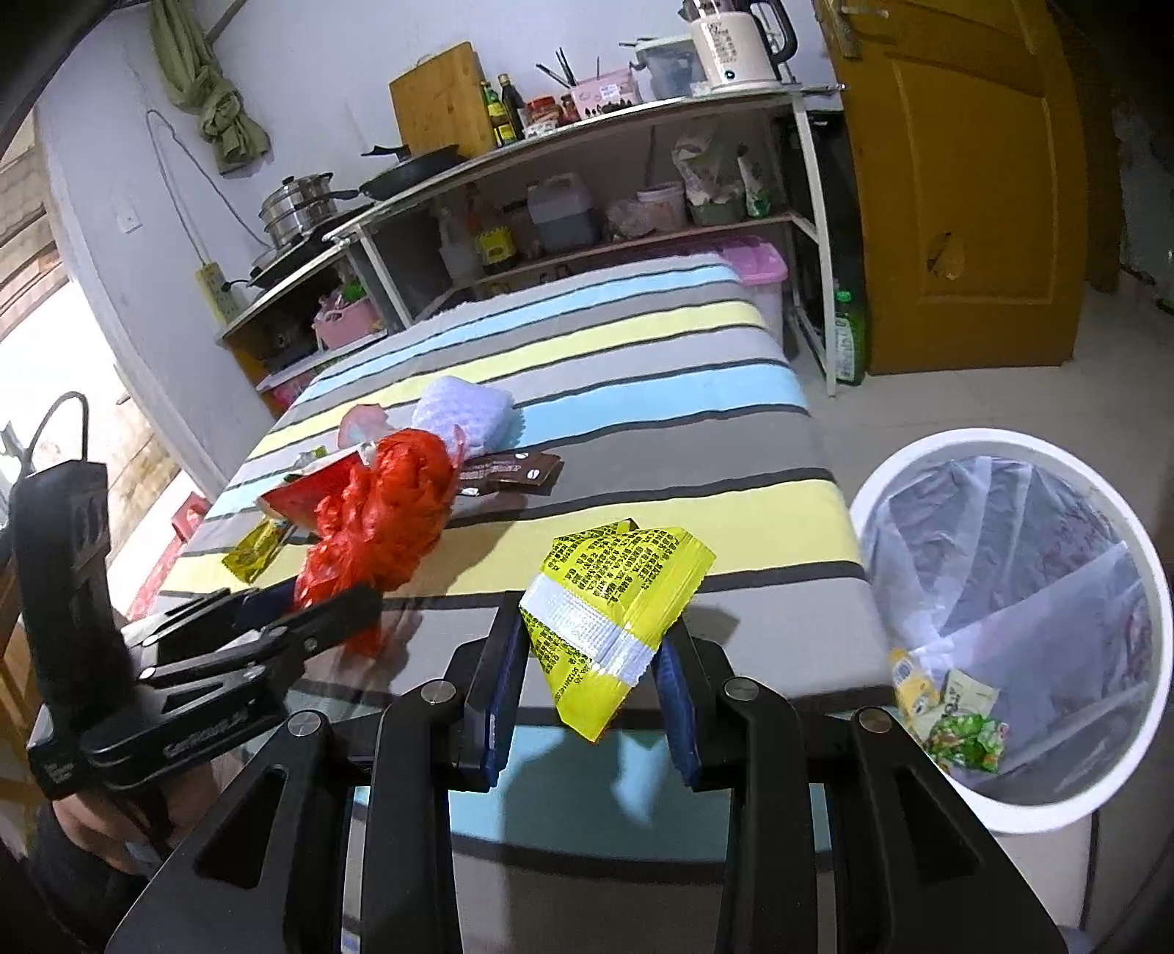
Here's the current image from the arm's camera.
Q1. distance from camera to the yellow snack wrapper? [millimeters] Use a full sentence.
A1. The distance from the camera to the yellow snack wrapper comes out to 99 millimeters.

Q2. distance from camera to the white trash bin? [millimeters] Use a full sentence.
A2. The distance from the camera to the white trash bin comes out to 218 millimeters.

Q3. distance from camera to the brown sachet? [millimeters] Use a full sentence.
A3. The distance from the camera to the brown sachet comes out to 233 millimeters.

